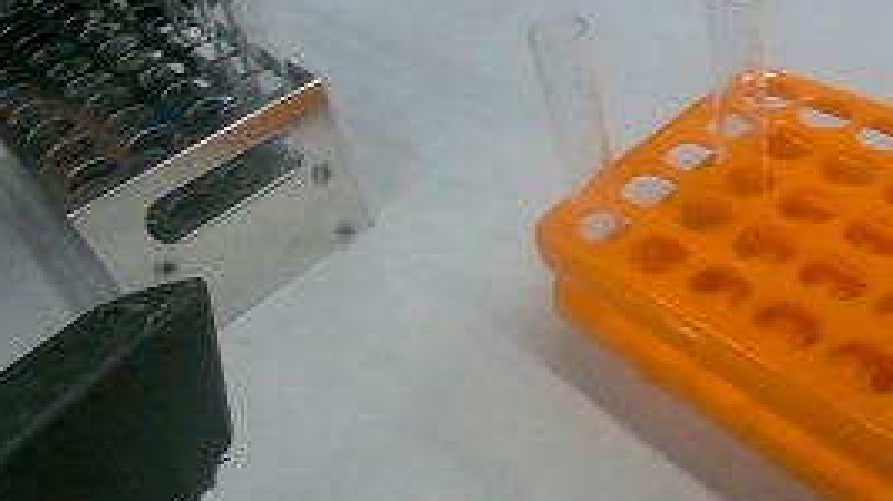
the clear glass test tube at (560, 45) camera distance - 0.184 m
